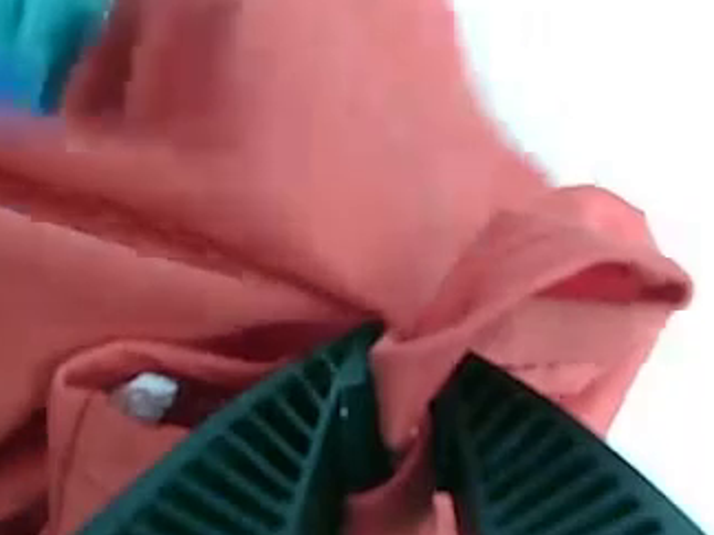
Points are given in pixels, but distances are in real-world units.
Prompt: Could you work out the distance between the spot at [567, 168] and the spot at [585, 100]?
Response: 1.7cm

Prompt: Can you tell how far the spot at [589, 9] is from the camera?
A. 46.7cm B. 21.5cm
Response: B

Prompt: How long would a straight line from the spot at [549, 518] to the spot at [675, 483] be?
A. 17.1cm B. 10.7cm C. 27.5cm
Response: A

